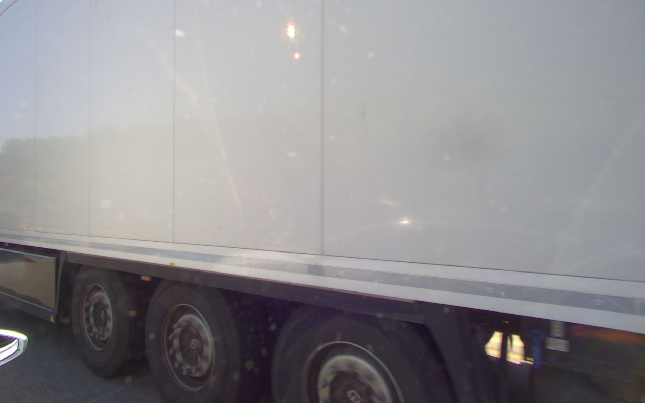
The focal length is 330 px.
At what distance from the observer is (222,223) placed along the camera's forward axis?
204 cm

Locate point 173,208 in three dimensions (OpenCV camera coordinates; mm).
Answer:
(-1019, 50, 2282)

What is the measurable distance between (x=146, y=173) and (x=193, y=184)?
52 cm

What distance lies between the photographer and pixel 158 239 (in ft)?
7.77

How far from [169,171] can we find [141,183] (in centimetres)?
34

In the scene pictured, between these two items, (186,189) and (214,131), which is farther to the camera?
(186,189)

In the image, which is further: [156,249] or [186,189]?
[156,249]

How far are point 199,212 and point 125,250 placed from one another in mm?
790

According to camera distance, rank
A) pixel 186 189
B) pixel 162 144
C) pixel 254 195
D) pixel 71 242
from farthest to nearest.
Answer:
1. pixel 71 242
2. pixel 162 144
3. pixel 186 189
4. pixel 254 195

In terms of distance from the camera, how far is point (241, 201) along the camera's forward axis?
6.53 feet

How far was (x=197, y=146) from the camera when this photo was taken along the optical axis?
7.14ft

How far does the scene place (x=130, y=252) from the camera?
2418 mm

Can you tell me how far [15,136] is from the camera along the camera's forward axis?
3.86m

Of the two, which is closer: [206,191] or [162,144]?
[206,191]

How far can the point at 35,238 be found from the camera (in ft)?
11.6

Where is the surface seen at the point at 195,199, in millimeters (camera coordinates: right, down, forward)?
(-828, -14, 2171)

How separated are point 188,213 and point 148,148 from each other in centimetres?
65

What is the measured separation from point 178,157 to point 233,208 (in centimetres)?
61

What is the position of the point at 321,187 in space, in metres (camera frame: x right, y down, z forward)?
(0.00, -0.06, 1.50)

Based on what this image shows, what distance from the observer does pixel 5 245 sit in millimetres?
4783

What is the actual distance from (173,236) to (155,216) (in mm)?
260

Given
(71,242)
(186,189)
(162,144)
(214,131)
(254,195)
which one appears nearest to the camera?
(254,195)

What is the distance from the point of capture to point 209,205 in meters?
2.09
